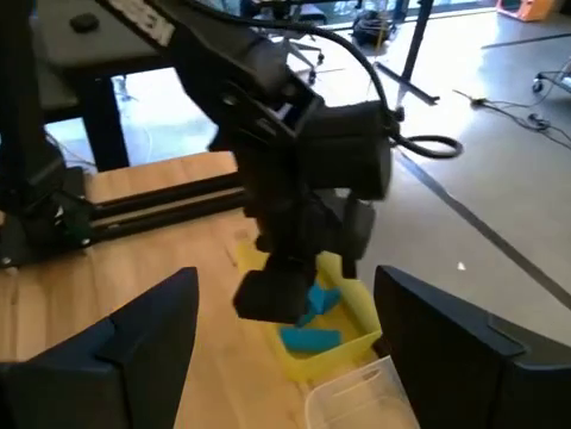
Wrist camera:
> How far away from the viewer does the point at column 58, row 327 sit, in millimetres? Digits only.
474
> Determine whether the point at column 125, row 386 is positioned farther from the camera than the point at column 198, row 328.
nope
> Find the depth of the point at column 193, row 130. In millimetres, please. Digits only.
2432
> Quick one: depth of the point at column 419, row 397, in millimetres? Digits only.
86
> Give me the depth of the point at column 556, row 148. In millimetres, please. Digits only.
2666
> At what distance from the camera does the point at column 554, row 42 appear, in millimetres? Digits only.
4206
